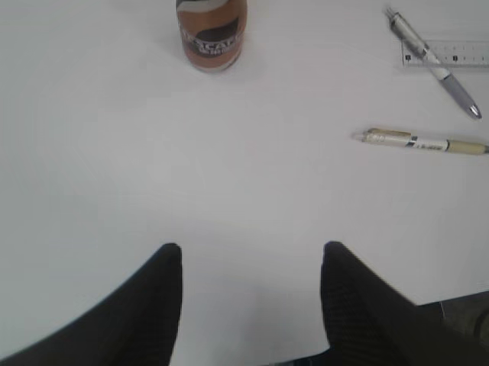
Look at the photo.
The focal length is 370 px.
The lateral correction needed for the ruler seen at x=458, y=52 is to the right.
The along-axis distance from the fingertips to the ruler seen at x=458, y=52 works out to 308 mm.
